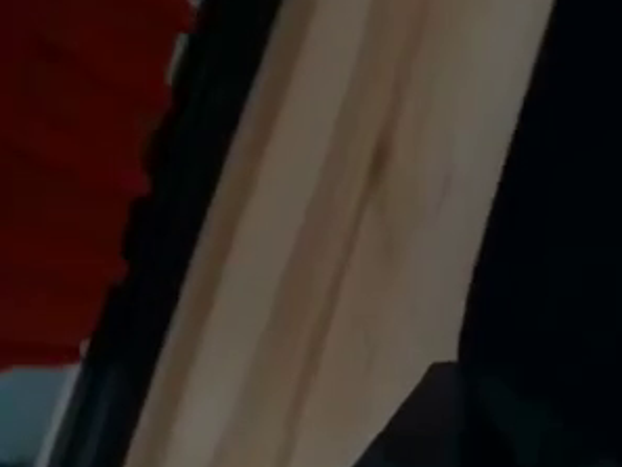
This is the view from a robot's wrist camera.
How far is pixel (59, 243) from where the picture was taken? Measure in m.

Looks like 0.245 meters.

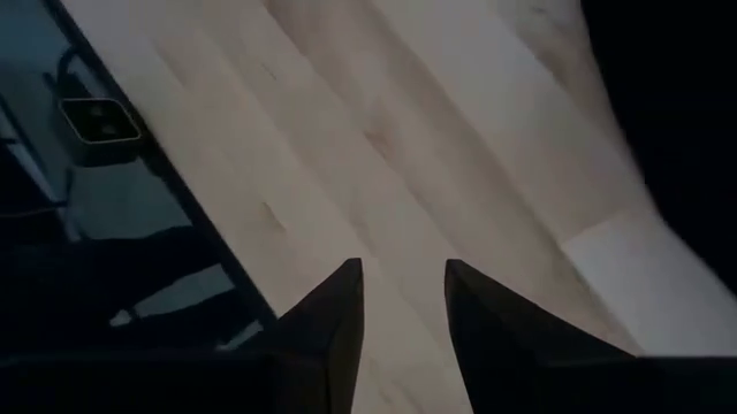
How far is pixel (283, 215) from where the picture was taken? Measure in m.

Looks like 0.266 meters.

